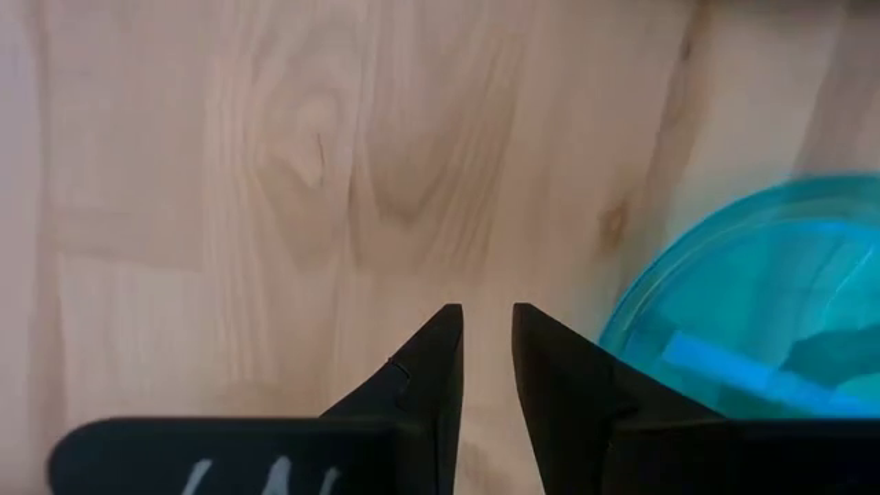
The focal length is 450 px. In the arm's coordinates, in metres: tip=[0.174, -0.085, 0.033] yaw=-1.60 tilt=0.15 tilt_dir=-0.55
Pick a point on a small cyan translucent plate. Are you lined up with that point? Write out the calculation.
Small cyan translucent plate: at (744, 322)
Where the gripper would land: (466, 286)
Gap right in the image ≈ 0.095 m
Gap up in the image ≈ -0.014 m
Image right, in the arm's axes = (cos(yaw), sin(yaw)) = (cos(-1.60), sin(-1.60)) = (-0.029, -1.000)
Image up, in the arm's axes = (-sin(yaw), cos(yaw)) = (1.000, -0.029)
Move = gap right · image right + gap up · image up = 0.095 · (-0.029, -1.000) + (-0.014) · (1.000, -0.029) = (-0.017, -0.095) m
Target = tip + move = (0.174, -0.085) + (-0.017, -0.095) = (0.157, -0.180) m
Distance to move = √((-0.017)² + (-0.095)²) = 0.097 m
Lined up (within 0.02 m)? 0.097 ≥ 0.02, so no
